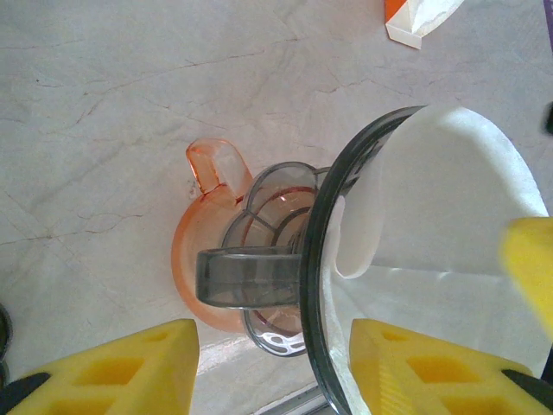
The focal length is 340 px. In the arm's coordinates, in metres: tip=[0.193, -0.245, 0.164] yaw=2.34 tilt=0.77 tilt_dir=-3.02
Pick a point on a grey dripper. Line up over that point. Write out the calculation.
Grey dripper: pixel (315, 260)
Where the gripper would land: (158, 289)
Gap right in the image: about 0.009 m
Gap up in the image: about 0.021 m
Image right, in the arm's axes = (cos(yaw), sin(yaw)) = (cos(2.34), sin(2.34)) = (-0.696, 0.718)
Image up, in the arm's axes = (-sin(yaw), cos(yaw)) = (-0.718, -0.696)
Move = gap right * image right + gap up * image up = 0.009 * (-0.696, 0.718) + 0.021 * (-0.718, -0.696) = (-0.021, -0.008) m
New position = tip + move = (0.193, -0.245) + (-0.021, -0.008) = (0.172, -0.253) m
Length of the move = sqrt((-0.021)^2 + (-0.008)^2) = 0.022 m
Already lined up (within 0.02 m)? 0.022 >= 0.02, so no
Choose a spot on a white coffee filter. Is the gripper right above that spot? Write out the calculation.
White coffee filter: pixel (449, 199)
Where the gripper would land: (158, 289)
Gap right in the image: about 0.071 m
Gap up in the image: about 0.042 m
Image right, in the arm's axes = (cos(yaw), sin(yaw)) = (cos(2.34), sin(2.34)) = (-0.696, 0.718)
Image up, in the arm's axes = (-sin(yaw), cos(yaw)) = (-0.718, -0.696)
Move = gap right * image right + gap up * image up = 0.071 * (-0.696, 0.718) + 0.042 * (-0.718, -0.696) = (-0.080, 0.022) m
New position = tip + move = (0.193, -0.245) + (-0.080, 0.022) = (0.113, -0.223) m
Length of the move = sqrt((-0.080)^2 + 0.022^2) = 0.083 m
Lined up (within 0.02 m)? 0.083 >= 0.02, so no
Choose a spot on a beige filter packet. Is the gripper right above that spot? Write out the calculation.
Beige filter packet: pixel (415, 17)
Where the gripper would land: (158, 289)
Gap right in the image: about 0.232 m
Gap up in the image: about 0.256 m
Image right, in the arm's axes = (cos(yaw), sin(yaw)) = (cos(2.34), sin(2.34)) = (-0.696, 0.718)
Image up, in the arm's axes = (-sin(yaw), cos(yaw)) = (-0.718, -0.696)
Move = gap right * image right + gap up * image up = 0.232 * (-0.696, 0.718) + 0.256 * (-0.718, -0.696) = (-0.345, -0.012) m
New position = tip + move = (0.193, -0.245) + (-0.345, -0.012) = (-0.152, -0.257) m
Length of the move = sqrt((-0.345)^2 + (-0.012)^2) = 0.345 m
Lined up (within 0.02 m)? 0.345 >= 0.02, so no
